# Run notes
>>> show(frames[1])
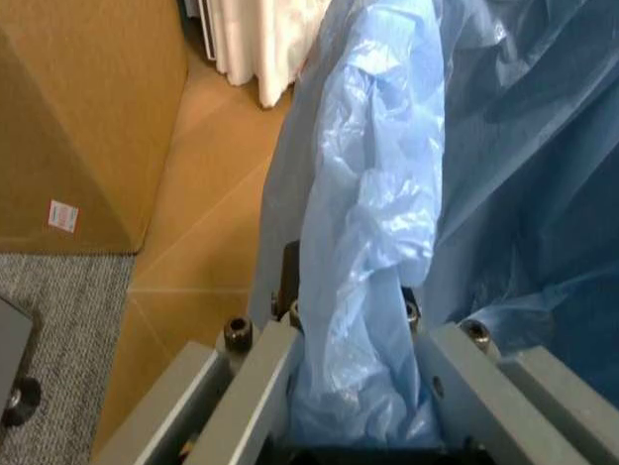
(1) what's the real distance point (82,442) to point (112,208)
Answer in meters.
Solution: Close to 0.211 meters.
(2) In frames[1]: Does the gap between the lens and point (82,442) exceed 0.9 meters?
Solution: no
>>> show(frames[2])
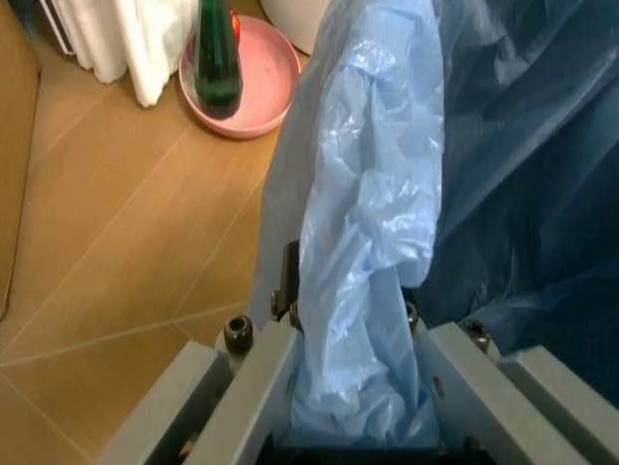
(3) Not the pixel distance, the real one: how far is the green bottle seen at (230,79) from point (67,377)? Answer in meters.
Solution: They're about 0.379 meters apart.
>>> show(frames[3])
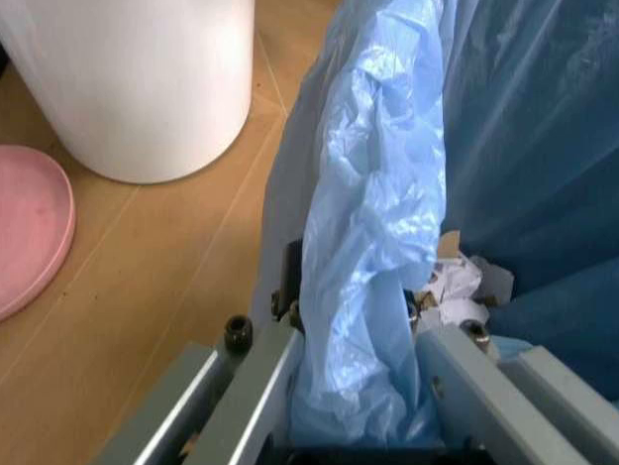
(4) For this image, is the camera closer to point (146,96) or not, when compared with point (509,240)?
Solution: no
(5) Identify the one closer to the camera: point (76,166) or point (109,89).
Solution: I'd say point (109,89).
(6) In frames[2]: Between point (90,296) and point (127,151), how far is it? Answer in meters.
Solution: That's roughly 0.178 meters.
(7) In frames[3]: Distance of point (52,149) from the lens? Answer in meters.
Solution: It's about 0.521 meters away.
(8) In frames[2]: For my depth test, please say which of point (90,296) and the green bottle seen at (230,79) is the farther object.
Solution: That's the green bottle seen at (230,79).
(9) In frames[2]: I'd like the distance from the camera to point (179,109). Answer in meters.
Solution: Close to 0.549 meters.
